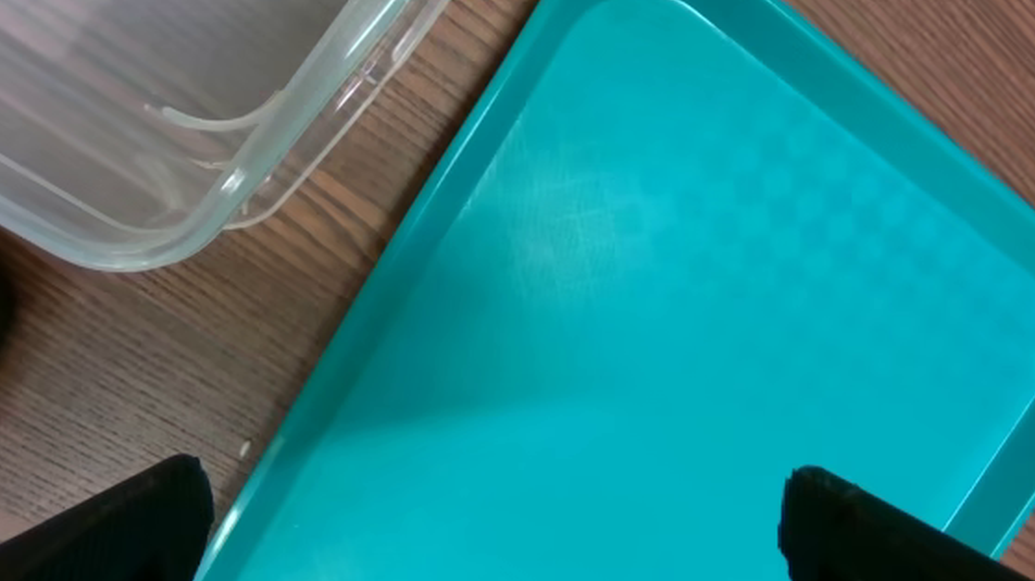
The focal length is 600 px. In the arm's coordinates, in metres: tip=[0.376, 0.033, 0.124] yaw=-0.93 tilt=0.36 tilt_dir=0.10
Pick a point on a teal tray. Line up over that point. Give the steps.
Teal tray: pixel (715, 287)
Spot straight below the gripper: (429, 319)
Error right in the picture ≈ 0.112 m
Error up in the picture ≈ 0.009 m
Picture right, in the arm's axes = (cos(yaw), sin(yaw)) = (cos(-0.93), sin(-0.93)) = (0.598, -0.802)
Picture up, in the arm's axes = (-sin(yaw), cos(yaw)) = (0.802, 0.598)
Move = error right × picture right + error up × picture up = 0.112 × (0.598, -0.802) + 0.009 × (0.802, 0.598) = (0.074, -0.084) m
New position = tip + move = (0.376, 0.033) + (0.074, -0.084) = (0.450, -0.051) m
Length of the move = √(0.074² + (-0.084)²) = 0.112 m
Already lined up (within 0.02 m)? 0.112 ≥ 0.02, so no
